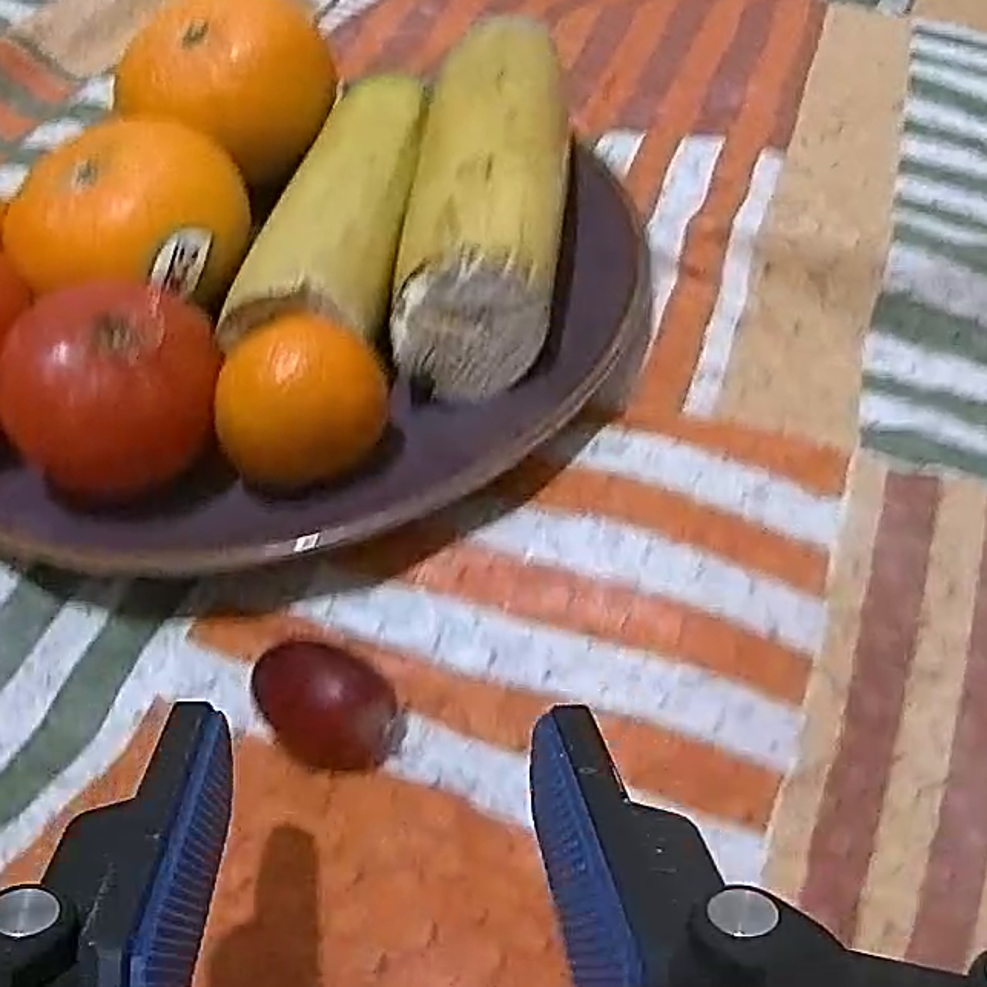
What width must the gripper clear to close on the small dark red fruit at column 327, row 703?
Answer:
I'd put it at 2.0 cm.
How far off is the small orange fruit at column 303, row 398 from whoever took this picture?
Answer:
It's 17.8 cm away.
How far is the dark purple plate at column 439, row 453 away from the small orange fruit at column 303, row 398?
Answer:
3.0 cm or so.
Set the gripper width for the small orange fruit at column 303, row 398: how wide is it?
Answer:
It's about 3.5 cm across.
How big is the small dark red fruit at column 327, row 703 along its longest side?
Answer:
2.8 cm or so.
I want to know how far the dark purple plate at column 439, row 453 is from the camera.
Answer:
About 18.8 cm.
